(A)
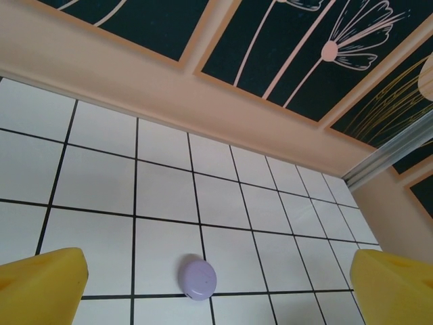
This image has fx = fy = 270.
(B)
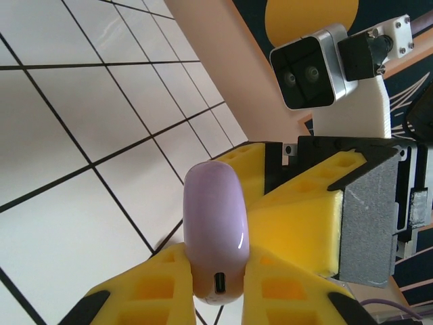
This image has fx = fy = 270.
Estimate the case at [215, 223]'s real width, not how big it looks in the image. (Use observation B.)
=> Around 0.7 inches.
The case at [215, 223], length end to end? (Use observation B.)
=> Around 1.8 inches.
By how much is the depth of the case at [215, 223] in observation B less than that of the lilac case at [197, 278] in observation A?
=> 9.9 inches.
